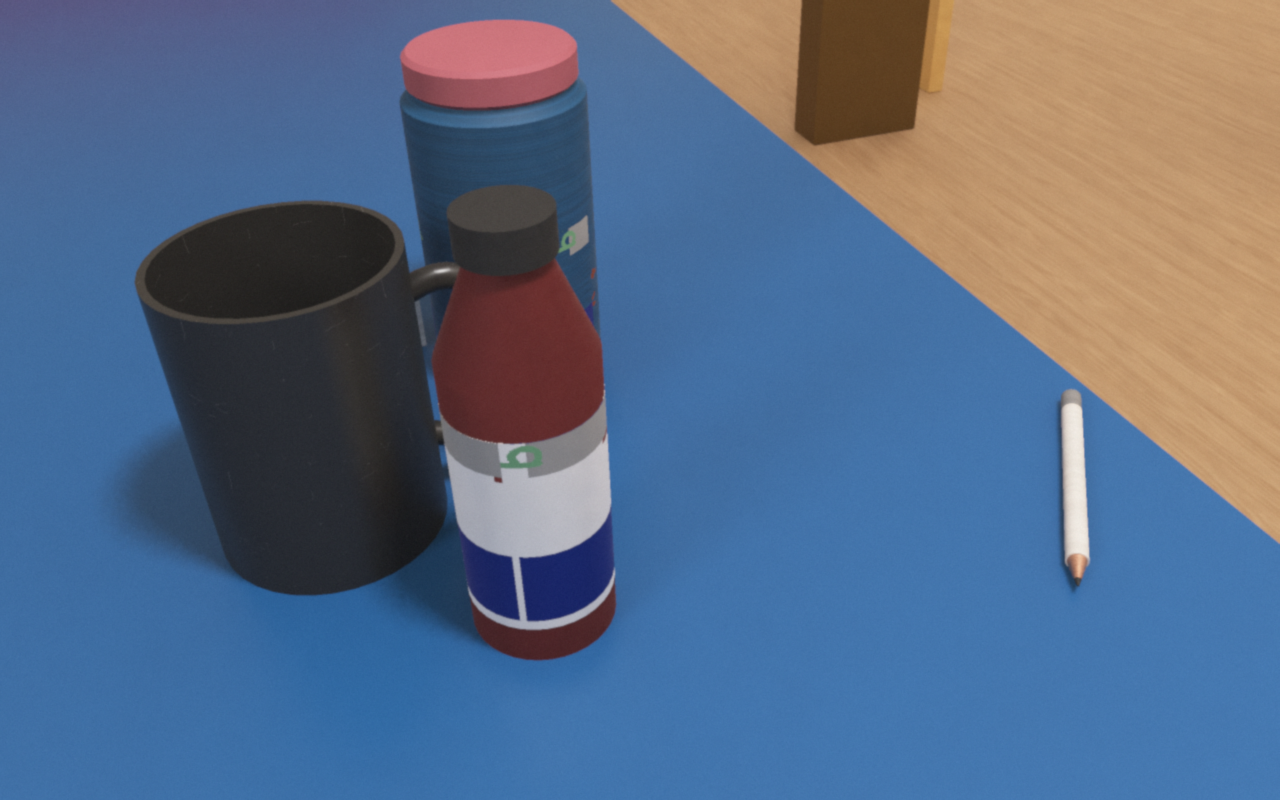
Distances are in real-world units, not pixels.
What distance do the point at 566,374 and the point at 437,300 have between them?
0.609 feet

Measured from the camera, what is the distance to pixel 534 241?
0.292 metres

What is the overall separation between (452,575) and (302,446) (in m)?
0.078

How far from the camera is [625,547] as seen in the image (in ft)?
1.349

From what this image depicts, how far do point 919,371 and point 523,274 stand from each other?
26.0cm

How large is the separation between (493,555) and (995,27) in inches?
126.46

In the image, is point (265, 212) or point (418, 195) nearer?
point (265, 212)

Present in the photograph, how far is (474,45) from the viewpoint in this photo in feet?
1.428

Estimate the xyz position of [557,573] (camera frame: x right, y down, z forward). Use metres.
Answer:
(-0.026, 0.055, 0.346)

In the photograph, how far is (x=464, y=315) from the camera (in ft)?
0.999

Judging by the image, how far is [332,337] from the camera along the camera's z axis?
0.342 metres

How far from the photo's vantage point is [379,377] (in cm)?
36.2

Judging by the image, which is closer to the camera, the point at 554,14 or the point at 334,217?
the point at 334,217

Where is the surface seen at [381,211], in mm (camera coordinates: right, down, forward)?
(-156, -113, 657)

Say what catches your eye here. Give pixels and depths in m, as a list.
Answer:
- bottle [525,430]: 0.312 m
- pen [1074,485]: 0.421 m

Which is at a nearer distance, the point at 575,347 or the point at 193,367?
the point at 575,347

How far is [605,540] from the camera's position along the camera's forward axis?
14.06 inches

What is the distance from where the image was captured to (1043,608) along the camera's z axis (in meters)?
0.380
